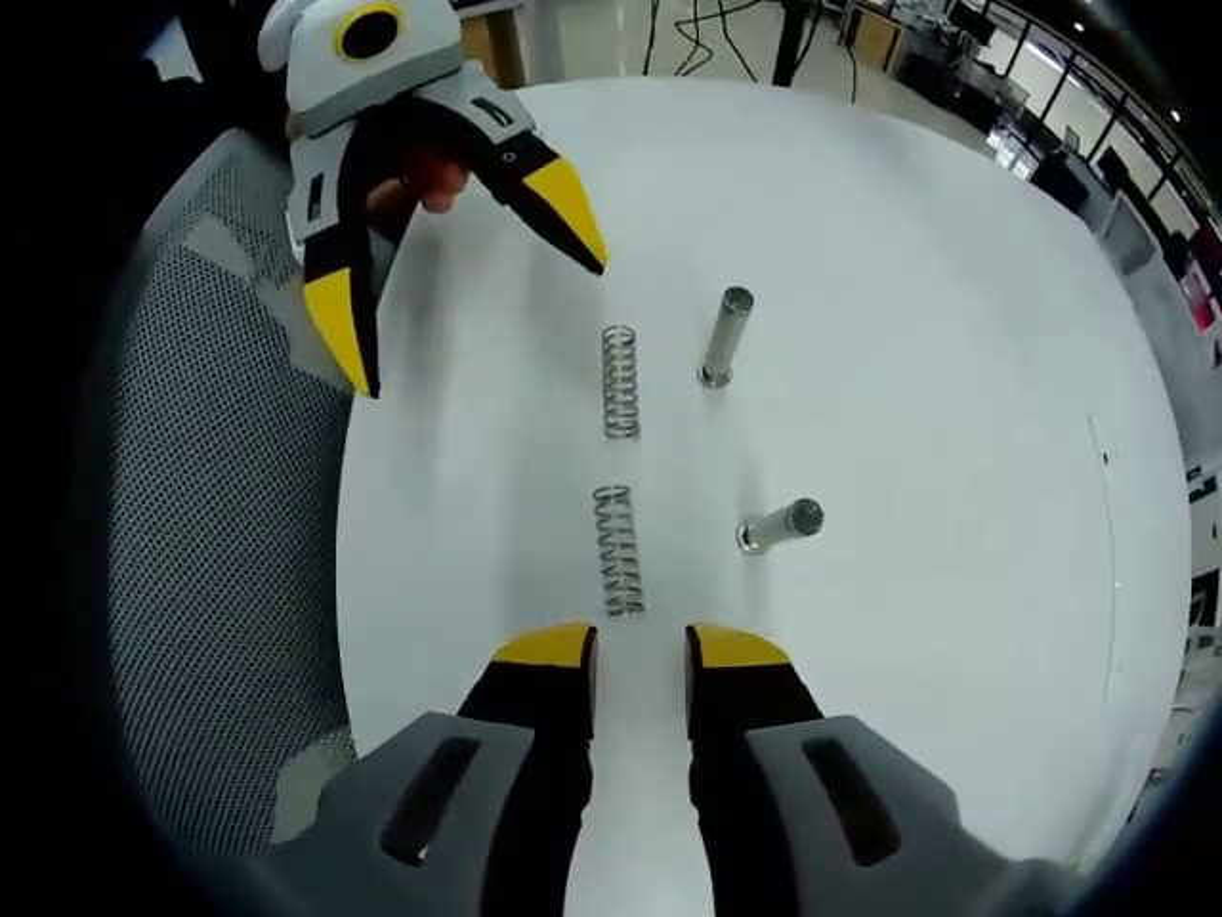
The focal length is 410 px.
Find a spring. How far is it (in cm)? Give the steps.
Location: (613, 501)
Opposite edges: (610, 485), (625, 613)
Size in pixels = √((625 - 610)² + (613 - 485)²) = 129 px
Physical size ≈ 5.4 cm
Depth = focal length · physical size / size in pixels = 410 · 5.4 / 129 = 17.2 cm
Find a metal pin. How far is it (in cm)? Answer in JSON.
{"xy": [715, 373], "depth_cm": 17.8}
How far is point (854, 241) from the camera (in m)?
0.220
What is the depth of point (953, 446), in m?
0.173
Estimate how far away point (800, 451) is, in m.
0.175
